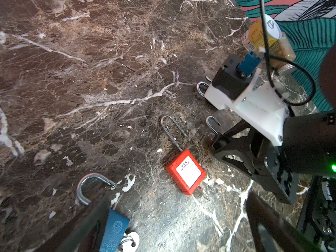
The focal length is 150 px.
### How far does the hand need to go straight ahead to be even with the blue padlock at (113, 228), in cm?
3.0

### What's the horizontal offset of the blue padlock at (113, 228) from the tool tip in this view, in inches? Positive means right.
-2.6

